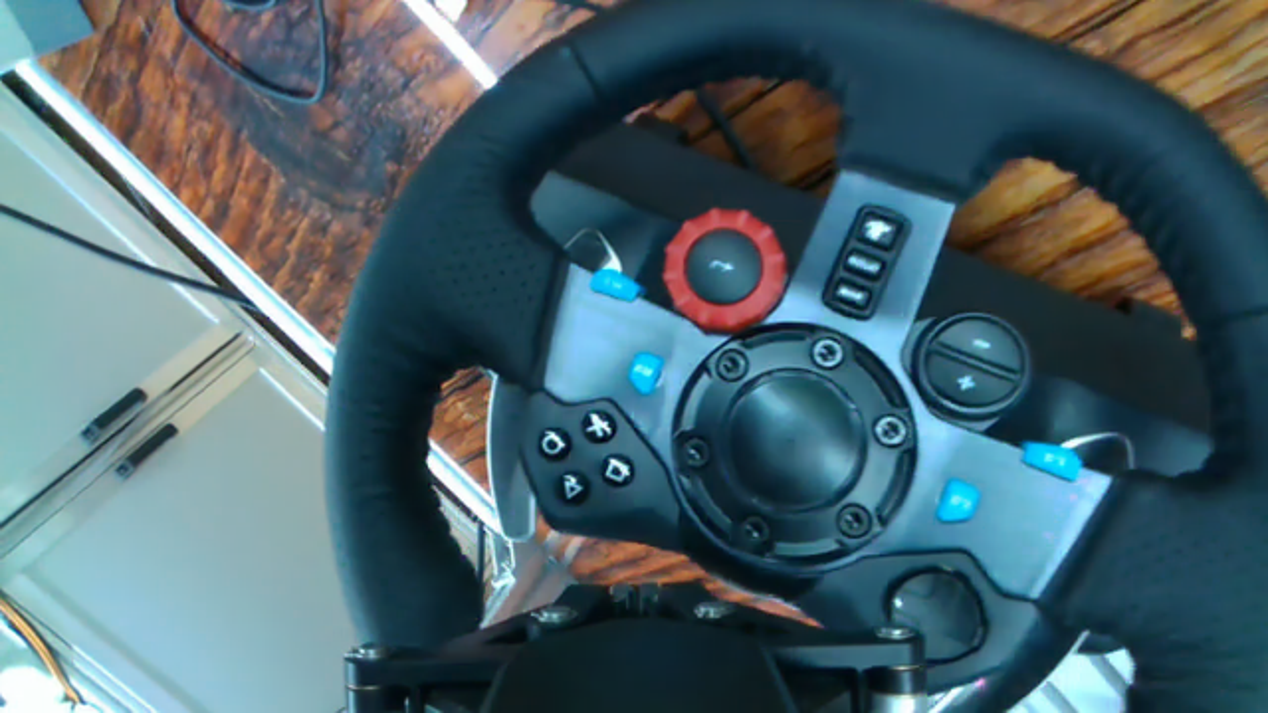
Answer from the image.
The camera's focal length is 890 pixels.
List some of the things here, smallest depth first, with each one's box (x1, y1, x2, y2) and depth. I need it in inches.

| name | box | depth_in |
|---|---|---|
| black racing steering wheel | [327, 0, 1268, 711] | 10.4 |
| black cable | [170, 0, 329, 105] | 19.2 |
| white cabinet | [0, 87, 357, 713] | 69.4 |

